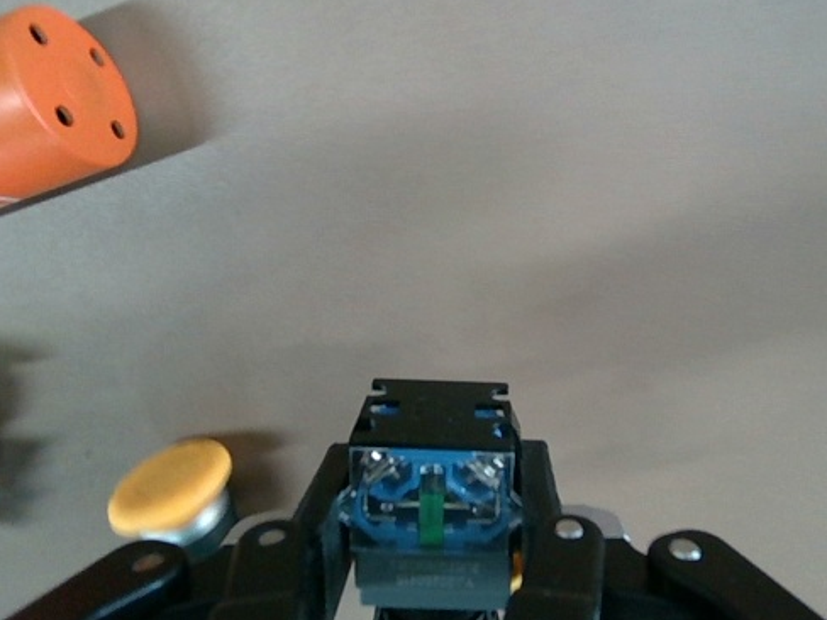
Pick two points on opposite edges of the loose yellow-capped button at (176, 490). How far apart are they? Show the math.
Real size ≈ 3.5 cm
Opposite edges: (128, 476), (230, 506)
Apparent size = √((230 − 128)² + (506 − 476)²) = 106 px
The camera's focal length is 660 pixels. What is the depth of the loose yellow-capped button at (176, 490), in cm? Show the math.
Distance from the camera = focal length × real size ÷ apparent size = 660 × 3.5 ÷ 106 = 21.8 cm
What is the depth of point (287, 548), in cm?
11.2
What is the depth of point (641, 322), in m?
0.218
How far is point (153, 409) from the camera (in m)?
0.232
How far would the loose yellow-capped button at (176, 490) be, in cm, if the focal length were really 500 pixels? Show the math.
Distance from the camera = focal length × real size ÷ apparent size = 500 × 3.5 ÷ 106 = 16.5 cm
